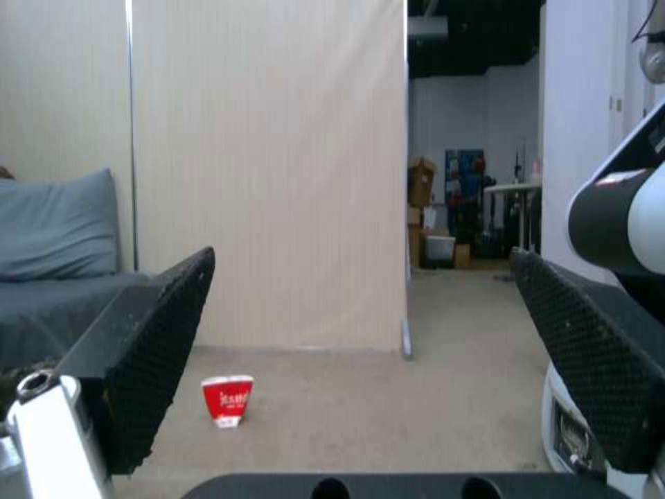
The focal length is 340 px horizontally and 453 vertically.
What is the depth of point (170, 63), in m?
1.588
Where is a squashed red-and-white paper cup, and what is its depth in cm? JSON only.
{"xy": [225, 392], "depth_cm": 101.8}
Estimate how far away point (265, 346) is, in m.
1.697
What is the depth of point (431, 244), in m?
4.302
